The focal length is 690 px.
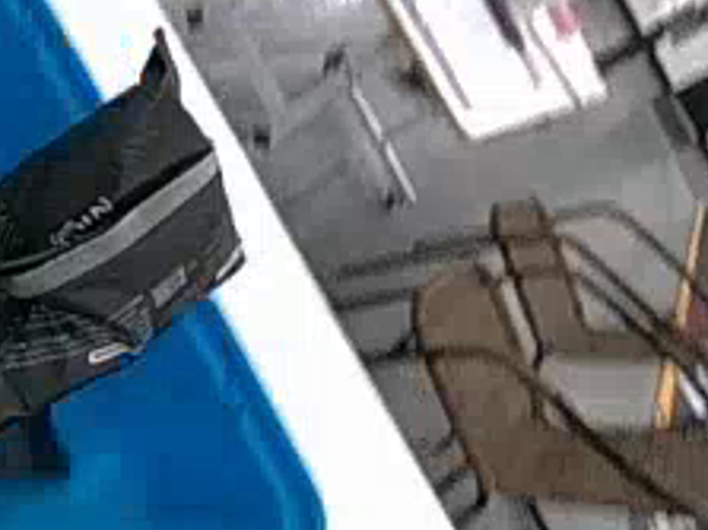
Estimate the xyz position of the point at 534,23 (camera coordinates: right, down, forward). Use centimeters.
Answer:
(39.0, -53.5, 160.9)

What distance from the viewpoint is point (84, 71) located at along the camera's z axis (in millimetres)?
282

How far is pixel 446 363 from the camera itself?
1235 millimetres

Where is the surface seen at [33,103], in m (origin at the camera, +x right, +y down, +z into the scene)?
(-0.139, -0.070, 0.281)

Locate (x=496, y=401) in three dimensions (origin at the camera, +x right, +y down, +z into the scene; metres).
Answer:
(0.280, 0.278, 1.454)

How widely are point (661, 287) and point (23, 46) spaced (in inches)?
210.00

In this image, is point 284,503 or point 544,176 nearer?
point 284,503

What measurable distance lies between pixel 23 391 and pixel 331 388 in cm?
31.0

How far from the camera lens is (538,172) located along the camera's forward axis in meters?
3.74

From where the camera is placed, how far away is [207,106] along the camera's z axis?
18.62 inches

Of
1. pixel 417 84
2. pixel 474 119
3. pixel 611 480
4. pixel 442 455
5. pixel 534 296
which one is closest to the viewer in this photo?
pixel 474 119

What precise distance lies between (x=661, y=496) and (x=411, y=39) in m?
0.76

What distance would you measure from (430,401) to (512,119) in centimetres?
107.2

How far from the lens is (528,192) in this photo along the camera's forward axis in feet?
11.47

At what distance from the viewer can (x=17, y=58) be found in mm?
279

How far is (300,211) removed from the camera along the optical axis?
1917mm

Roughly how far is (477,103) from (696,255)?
575.9 centimetres

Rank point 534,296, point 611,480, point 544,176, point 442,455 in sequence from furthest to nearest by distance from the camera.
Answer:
1. point 544,176
2. point 442,455
3. point 534,296
4. point 611,480

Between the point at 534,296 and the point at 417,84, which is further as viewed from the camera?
the point at 534,296

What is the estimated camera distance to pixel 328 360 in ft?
1.53

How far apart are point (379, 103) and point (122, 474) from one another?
2.37 m

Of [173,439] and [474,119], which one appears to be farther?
[474,119]

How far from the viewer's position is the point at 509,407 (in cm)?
148.4
